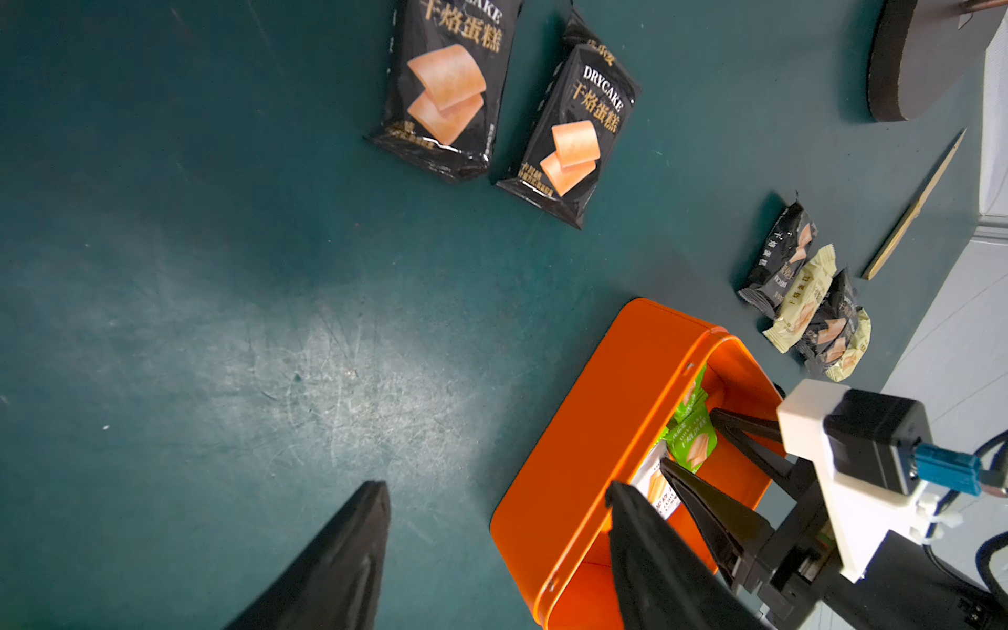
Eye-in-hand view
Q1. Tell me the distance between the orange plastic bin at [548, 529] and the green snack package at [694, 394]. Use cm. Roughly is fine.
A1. 14

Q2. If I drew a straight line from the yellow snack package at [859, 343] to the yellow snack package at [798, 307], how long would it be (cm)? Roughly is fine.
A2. 17

